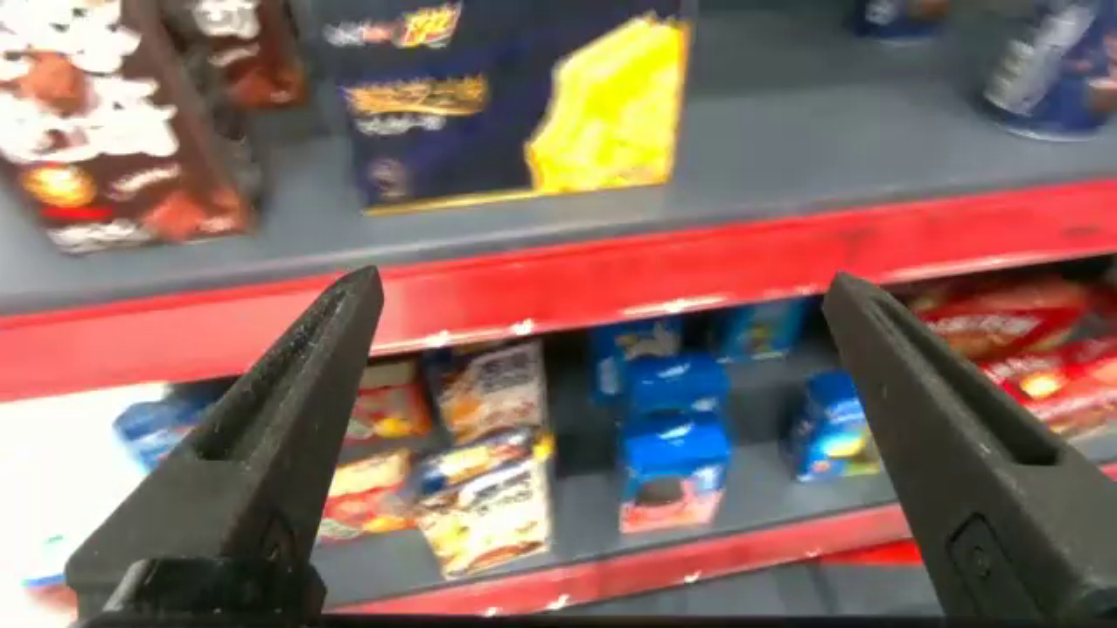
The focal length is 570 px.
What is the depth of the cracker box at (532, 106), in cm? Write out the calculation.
Physical size ≈ 15.5 cm
Endpoints: (344, 106), (679, 106)
Apparent size = 679 - 344 = 335 px
Distance from the camera = focal length × physical size / apparent size = 570 × 15.5 / 335 = 26.4 cm
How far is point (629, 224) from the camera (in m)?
0.283
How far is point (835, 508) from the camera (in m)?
0.605
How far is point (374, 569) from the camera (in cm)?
57.1
